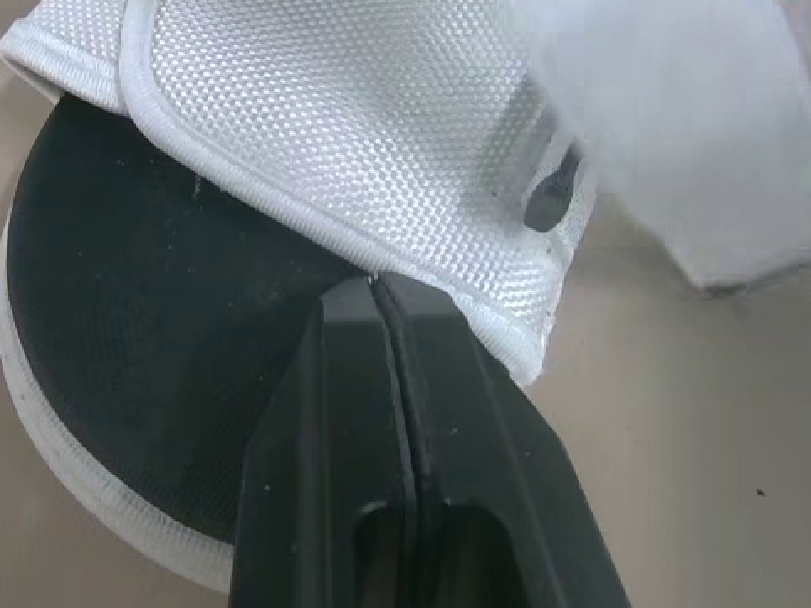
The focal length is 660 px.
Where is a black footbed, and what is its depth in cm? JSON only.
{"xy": [165, 298], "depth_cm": 10.2}
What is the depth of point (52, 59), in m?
0.112
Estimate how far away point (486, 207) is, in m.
0.106
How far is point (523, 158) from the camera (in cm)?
10.7
